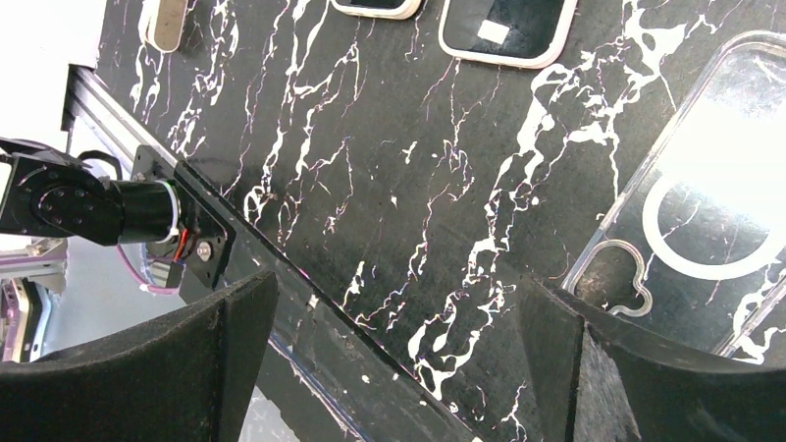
| the case seen at 717,216 ahead of fingertips along the gripper's axis | 4.4 cm |
| gripper lateral delta to the phone seen at 503,27 | 5.8 cm to the right |
| the case seen at 717,216 L/R of the jaws | right |
| the phone seen at 503,27 along-axis offset from the gripper tips | 15.1 cm |
